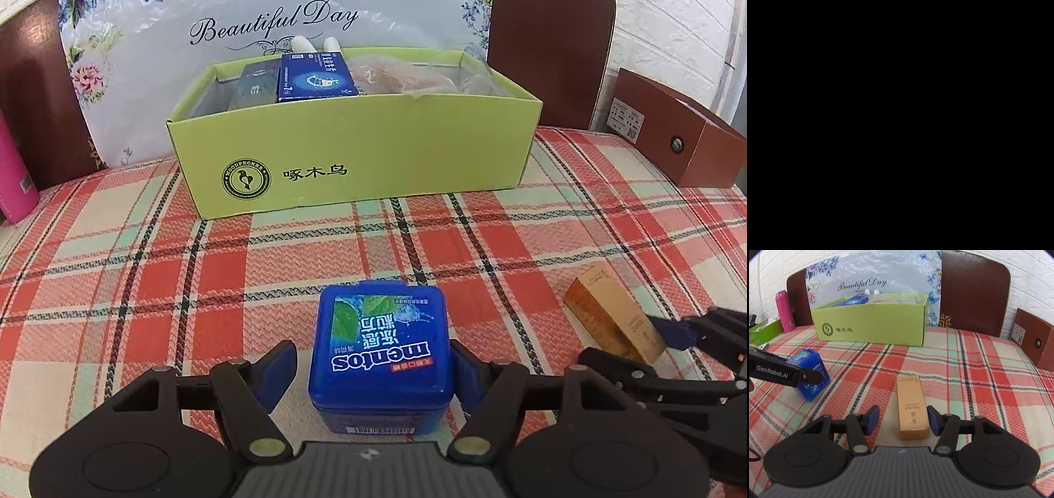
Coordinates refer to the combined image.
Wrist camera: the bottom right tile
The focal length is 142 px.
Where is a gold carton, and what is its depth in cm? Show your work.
Position in the image: (913, 406)
Endpoints: (898, 407), (926, 406)
Apparent size = sqrt((926 - 898)^2 + (407 - 406)^2) = 28 px
Real size ≈ 2.7 cm
Distance from the camera = focal length * real size / apparent size = 142 * 2.7 / 28 = 13.7 cm
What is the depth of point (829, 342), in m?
0.317
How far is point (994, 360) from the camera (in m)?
0.252
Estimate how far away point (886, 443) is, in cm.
13.6
